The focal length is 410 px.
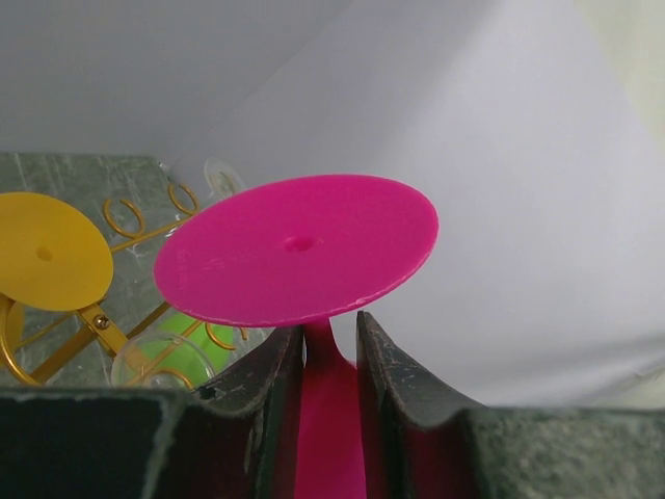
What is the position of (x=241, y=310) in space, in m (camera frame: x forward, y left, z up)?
(0.086, 0.019, -0.012)

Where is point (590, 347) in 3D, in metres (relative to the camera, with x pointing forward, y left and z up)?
(0.828, -0.533, -0.196)

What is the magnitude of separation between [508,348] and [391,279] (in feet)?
2.92

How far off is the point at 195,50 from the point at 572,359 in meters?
0.94

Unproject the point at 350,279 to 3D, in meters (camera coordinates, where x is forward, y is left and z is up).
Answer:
(0.091, -0.004, -0.006)

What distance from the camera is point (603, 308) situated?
0.81 metres

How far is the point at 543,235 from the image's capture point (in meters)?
0.81

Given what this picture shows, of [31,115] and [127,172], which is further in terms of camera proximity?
[127,172]

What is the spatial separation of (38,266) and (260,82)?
2.586 feet

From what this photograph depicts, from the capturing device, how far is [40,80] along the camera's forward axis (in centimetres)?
55.4

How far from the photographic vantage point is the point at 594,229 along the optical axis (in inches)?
30.79

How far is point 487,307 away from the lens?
86.7 centimetres

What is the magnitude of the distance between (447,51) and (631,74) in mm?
325

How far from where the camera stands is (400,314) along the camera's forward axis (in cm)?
92.1

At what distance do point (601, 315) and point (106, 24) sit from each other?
985mm

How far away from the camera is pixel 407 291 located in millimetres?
907

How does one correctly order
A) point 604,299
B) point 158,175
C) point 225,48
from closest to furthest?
point 225,48 < point 604,299 < point 158,175

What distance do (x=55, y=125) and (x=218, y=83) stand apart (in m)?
0.31

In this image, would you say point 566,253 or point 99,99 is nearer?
point 99,99

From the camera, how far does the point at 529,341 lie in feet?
2.82

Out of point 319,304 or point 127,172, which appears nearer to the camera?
point 319,304

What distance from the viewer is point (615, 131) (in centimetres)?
74.1

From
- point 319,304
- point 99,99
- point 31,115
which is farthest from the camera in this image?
point 99,99
